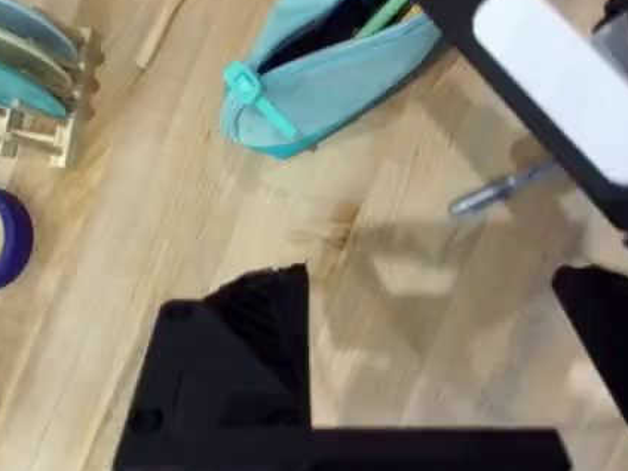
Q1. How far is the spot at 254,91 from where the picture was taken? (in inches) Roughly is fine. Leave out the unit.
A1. 13

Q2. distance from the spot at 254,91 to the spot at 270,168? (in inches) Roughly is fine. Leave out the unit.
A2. 4

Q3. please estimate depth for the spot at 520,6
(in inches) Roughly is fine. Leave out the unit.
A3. 7

